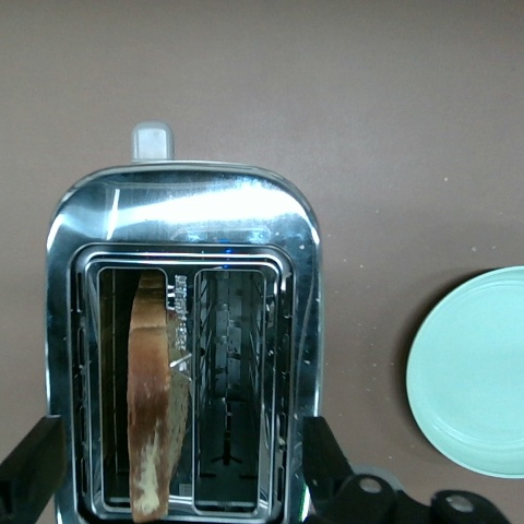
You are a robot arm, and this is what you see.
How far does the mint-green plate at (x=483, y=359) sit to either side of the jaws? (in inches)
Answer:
10.5 right
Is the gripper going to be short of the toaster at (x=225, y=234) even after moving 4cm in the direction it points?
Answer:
Yes.
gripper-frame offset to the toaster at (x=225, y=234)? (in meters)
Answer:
0.018 right, then 0.074 up, then 0.060 forward
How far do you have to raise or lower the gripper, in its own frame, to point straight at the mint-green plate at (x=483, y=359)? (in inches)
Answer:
1.8 down
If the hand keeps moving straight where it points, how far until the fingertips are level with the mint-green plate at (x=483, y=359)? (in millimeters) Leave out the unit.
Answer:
229
